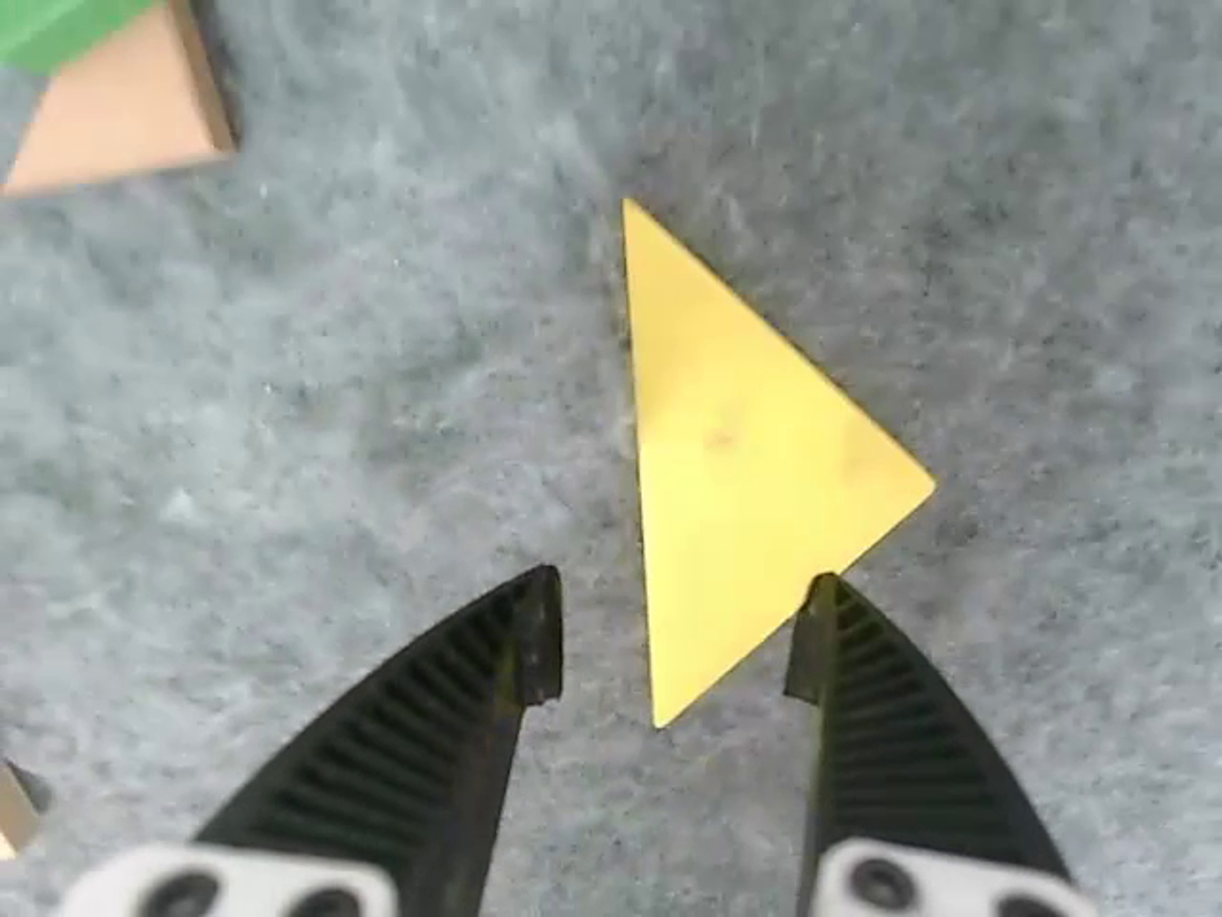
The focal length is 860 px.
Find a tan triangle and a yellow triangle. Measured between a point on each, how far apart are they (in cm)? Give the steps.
Tan triangle: pixel (134, 106), depth ≈ 12.6 cm
Yellow triangle: pixel (774, 482), depth ≈ 15.0 cm
Difference across the image ≈ 11.2 cm
Depth difference = 15.0 − 12.6 = 2.4 cm
Total distance = √(difference across the image² + depth difference²) = √(11.2² + 2.4²) = 11.5 cm
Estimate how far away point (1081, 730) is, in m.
0.173
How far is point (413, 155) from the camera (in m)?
0.137
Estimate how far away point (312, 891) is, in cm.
7.1
